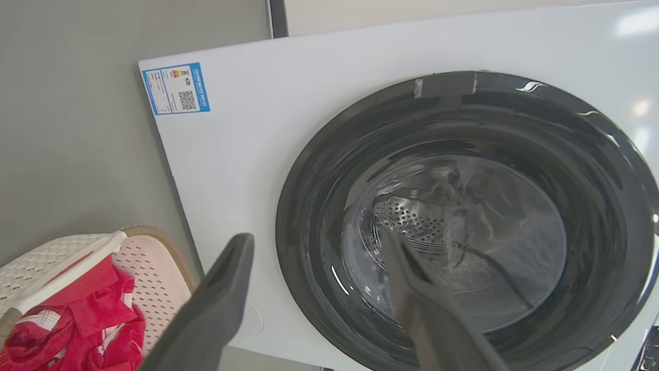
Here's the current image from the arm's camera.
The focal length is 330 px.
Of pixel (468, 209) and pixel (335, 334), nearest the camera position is pixel (468, 209).
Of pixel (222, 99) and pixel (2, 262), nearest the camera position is pixel (2, 262).
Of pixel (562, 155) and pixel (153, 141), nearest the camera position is pixel (562, 155).
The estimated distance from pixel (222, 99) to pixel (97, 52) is 179 mm.
